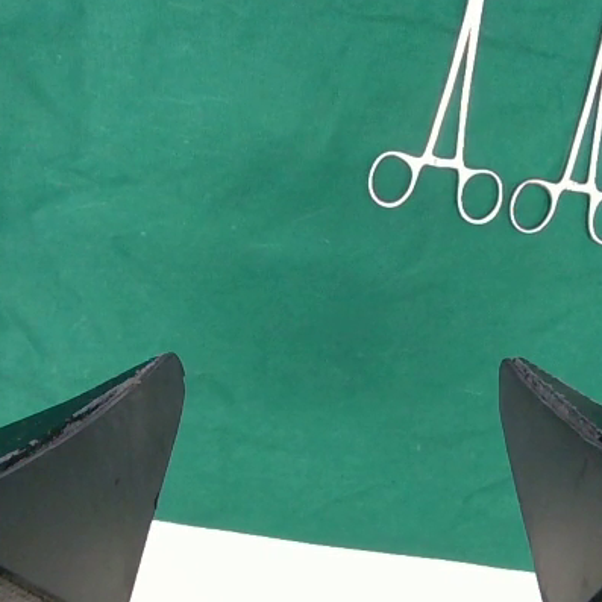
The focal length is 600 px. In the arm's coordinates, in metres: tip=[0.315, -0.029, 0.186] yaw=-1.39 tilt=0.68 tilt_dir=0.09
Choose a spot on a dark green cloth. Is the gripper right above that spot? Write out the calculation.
Dark green cloth: at (138, 122)
Spot straight below the gripper: (334, 263)
Gap right in the picture ≈ -0.096 m
Gap up in the picture ≈ 0.070 m
Picture right, in the arm's axes = (cos(yaw), sin(yaw)) = (cos(-1.39), sin(-1.39)) = (0.180, -0.984)
Picture up, in the arm's axes = (-sin(yaw), cos(yaw)) = (0.984, 0.180)
Move = gap right × picture right + gap up × picture up = -0.096 × (0.180, -0.984) + 0.070 × (0.984, 0.180) = (0.052, 0.107) m
Target = tip + move = (0.315, -0.029) + (0.052, 0.107) = (0.367, 0.078) m
Length of the move = √(0.052² + 0.107²) = 0.119 m
Lined up (within 0.02 m)? 0.119 ≥ 0.02, so no
